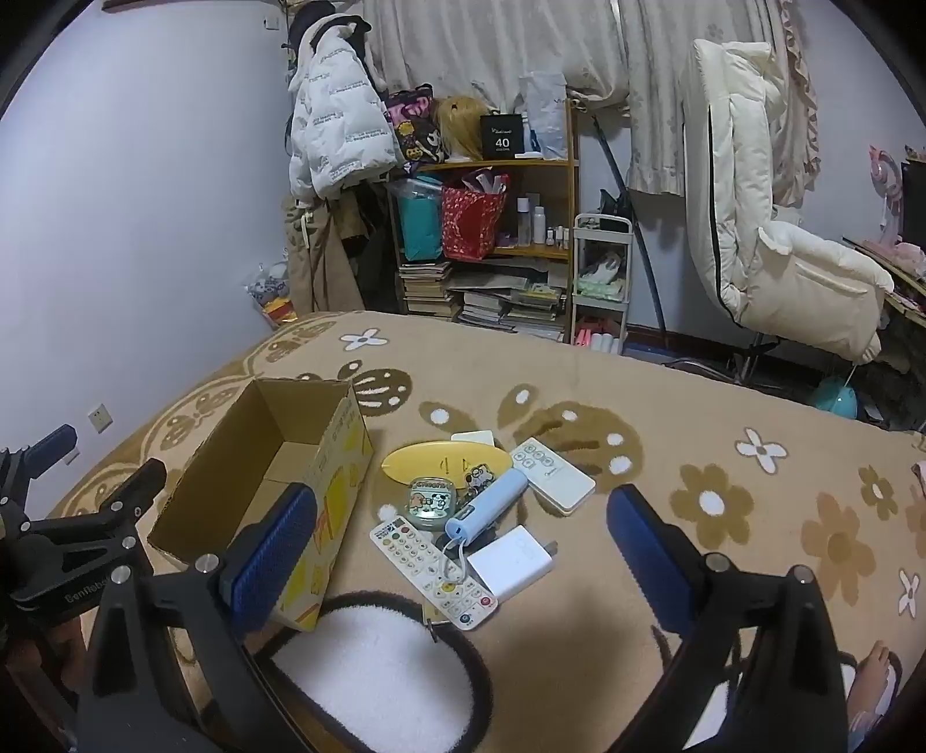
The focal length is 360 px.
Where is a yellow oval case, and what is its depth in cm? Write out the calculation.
Location: (445, 459)
Opposite edges: (383, 459), (509, 468)
Size in pixels = √((509 - 383)² + (468 - 459)²) = 126 px
Real size ≈ 14.3 cm
Distance from the camera = focal length · real size / size in pixels = 360 · 14.3 / 126 = 40.9 cm
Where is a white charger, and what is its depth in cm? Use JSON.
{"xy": [513, 560], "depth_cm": 28.8}
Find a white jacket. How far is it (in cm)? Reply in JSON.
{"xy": [345, 142], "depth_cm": 85.5}
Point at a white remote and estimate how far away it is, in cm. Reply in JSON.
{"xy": [467, 602], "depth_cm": 25.8}
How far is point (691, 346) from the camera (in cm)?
129.8
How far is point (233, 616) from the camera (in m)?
0.05
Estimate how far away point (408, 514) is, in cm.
34.5
